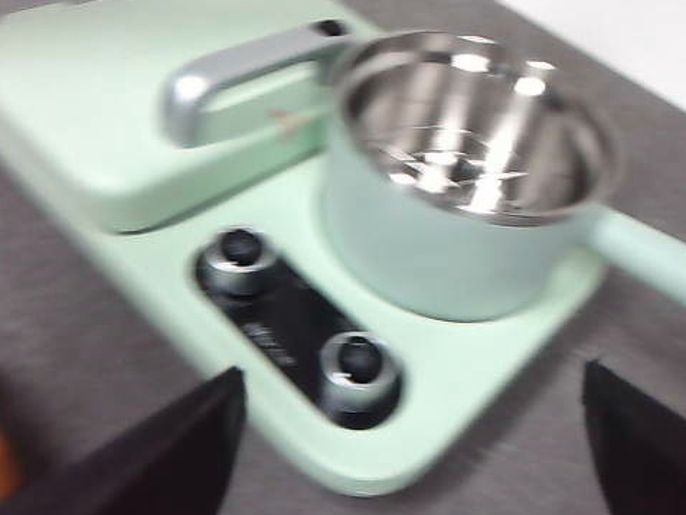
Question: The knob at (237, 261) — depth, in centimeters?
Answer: 32.6 centimeters

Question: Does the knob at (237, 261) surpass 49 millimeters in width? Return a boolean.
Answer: false

